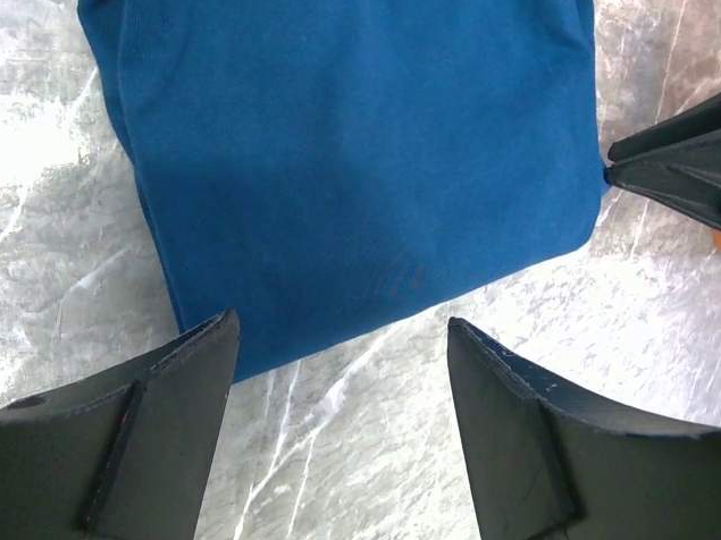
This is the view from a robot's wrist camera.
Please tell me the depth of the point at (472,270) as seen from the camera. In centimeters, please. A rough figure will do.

About 24 centimetres

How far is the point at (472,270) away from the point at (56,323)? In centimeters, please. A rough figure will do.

About 19 centimetres

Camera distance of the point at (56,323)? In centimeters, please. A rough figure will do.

About 17 centimetres

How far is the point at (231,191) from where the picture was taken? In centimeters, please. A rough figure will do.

About 18 centimetres

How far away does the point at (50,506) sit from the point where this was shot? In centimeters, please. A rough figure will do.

About 6 centimetres

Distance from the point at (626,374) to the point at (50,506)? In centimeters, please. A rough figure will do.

About 47 centimetres

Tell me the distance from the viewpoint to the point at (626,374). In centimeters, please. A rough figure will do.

About 42 centimetres

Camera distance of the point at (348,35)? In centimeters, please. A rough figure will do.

About 19 centimetres

